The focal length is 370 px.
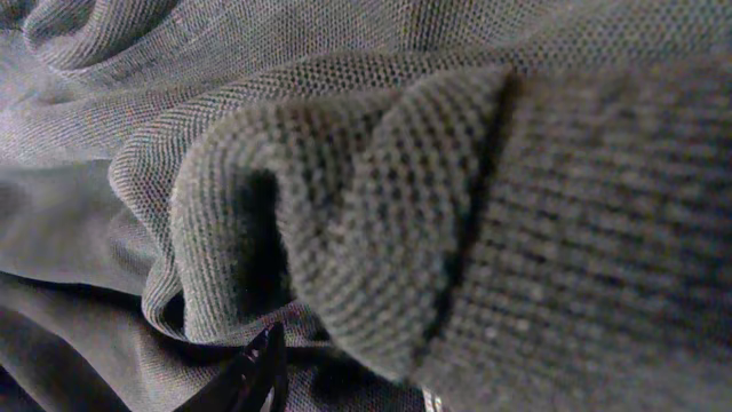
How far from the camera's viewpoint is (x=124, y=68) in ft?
0.403

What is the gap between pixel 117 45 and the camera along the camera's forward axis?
0.118 metres

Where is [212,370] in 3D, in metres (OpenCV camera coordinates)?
(-0.045, 0.050, 0.111)

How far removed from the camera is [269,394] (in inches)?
3.05

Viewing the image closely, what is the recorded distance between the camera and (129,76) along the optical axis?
0.123 meters

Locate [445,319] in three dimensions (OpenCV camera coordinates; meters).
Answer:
(0.011, 0.015, 0.049)

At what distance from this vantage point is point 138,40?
0.385 ft

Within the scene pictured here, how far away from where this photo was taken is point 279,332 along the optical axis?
0.085 m

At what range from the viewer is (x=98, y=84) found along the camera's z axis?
0.422ft

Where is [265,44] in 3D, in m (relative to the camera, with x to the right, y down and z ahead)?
(-0.026, -0.043, 0.100)

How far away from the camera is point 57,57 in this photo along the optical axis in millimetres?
126

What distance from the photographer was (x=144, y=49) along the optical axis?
117 mm
